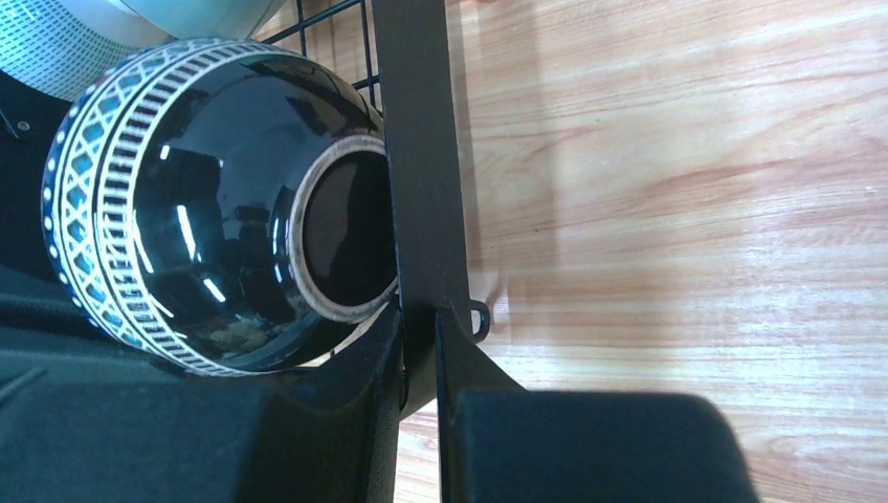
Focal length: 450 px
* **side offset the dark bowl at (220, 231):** 0.04 m left
